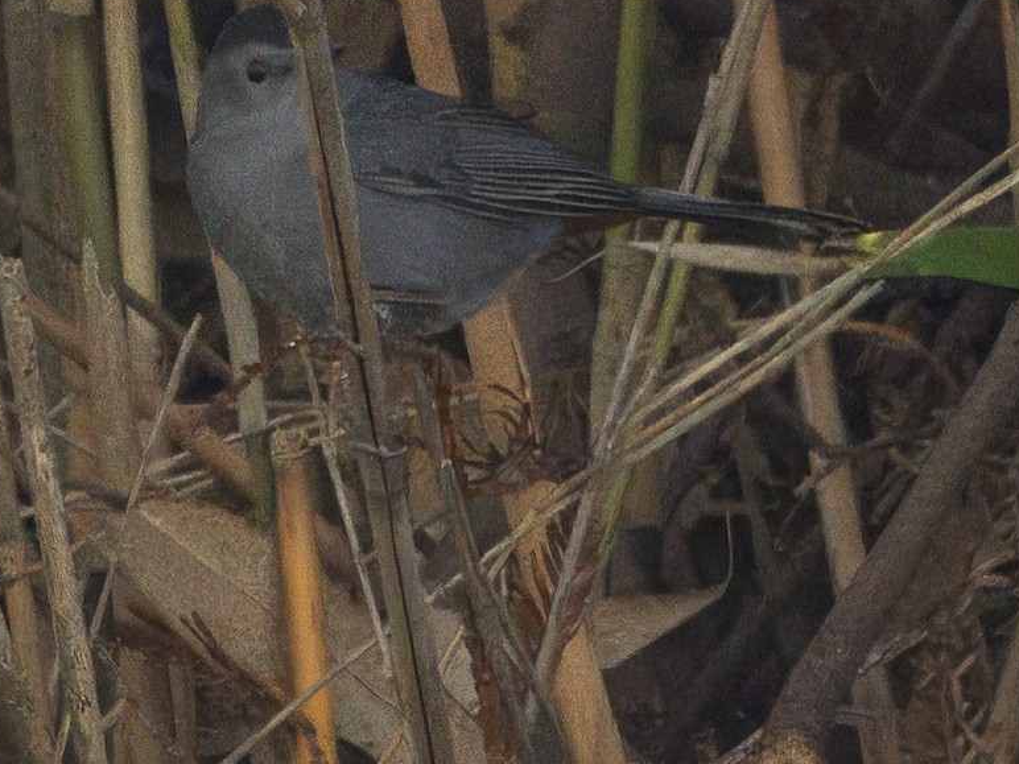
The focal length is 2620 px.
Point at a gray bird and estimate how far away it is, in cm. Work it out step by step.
Location: (405, 191)
Endpoints: (192, 153), (852, 224)
Apparent size = √((852 - 192)² + (224 - 153)²) = 664 px
True size ≈ 21.7 cm
Depth = focal length · true size / apparent size = 2620 · 21.7 / 664 = 85.6 cm
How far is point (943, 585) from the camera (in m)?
0.86
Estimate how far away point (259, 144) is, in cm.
84.9
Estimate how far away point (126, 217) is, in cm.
80.4
